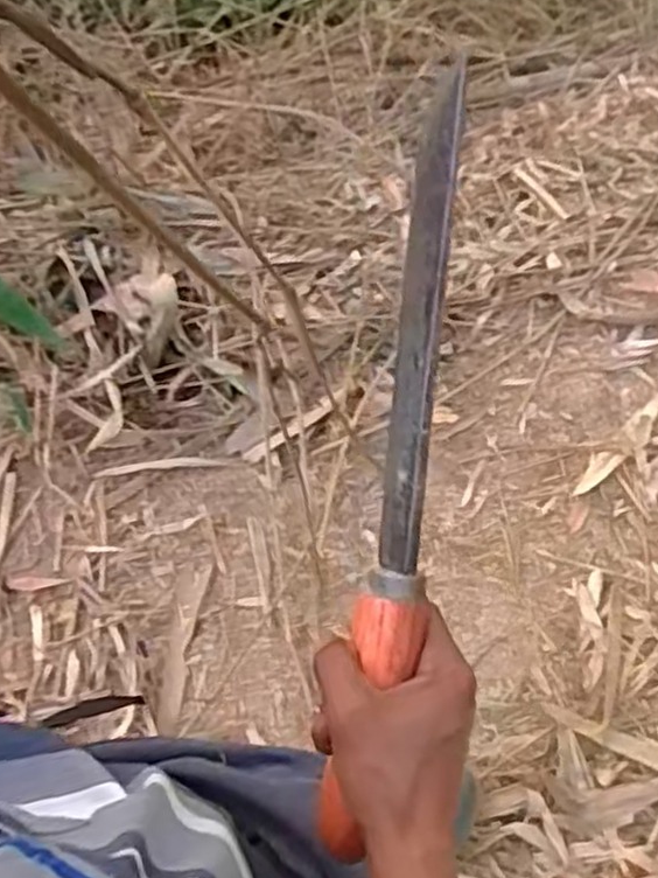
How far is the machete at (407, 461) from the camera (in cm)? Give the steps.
Edges: (461, 59), (338, 858)
True size ≈ 38.7 cm
Size in pixels = √((461 − 338)² + (858 − 59)²) = 808 px
Focal length ≈ 860 px
Distance from the camera = focal length × true size / size in pixels = 860 × 38.7 / 808 = 41.2 cm
